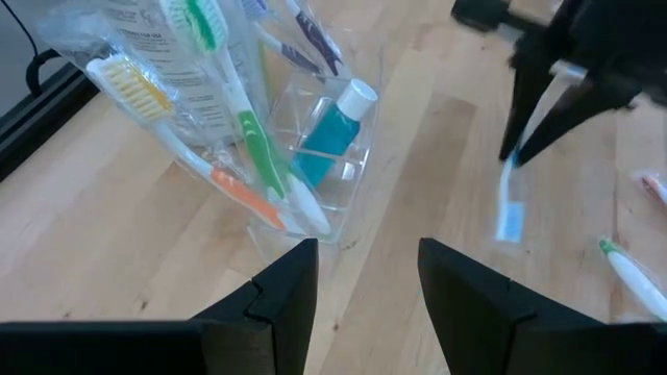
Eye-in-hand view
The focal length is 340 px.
Q1. Determine the lateral and vertical displacement of the end effector required to align it with the toothbrush at (644, 290) in the gripper frame. Tell me briefly.
A1. 22.3 cm right and 10.2 cm down in the gripper's frame.

Q2. camera to the toothbrush at (644, 290) distance pls
Answer in a sentence.
A2. I'd estimate 25.3 cm.

